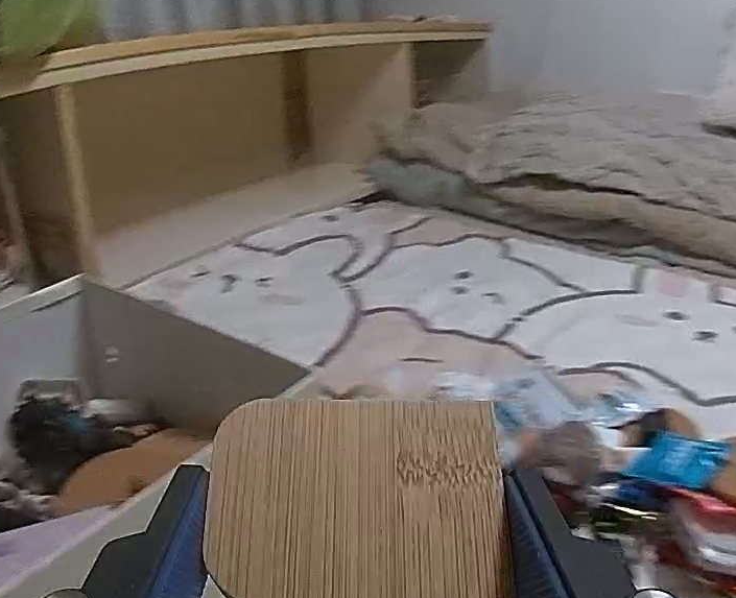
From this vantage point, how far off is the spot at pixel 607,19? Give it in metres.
1.193 m

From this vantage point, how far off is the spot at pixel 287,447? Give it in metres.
0.116 m

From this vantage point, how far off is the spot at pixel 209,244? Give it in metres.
0.850 m

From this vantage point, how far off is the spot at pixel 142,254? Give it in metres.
0.835 m

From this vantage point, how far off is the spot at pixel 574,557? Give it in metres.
0.088 m

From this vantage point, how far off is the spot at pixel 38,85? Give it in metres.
0.583 m

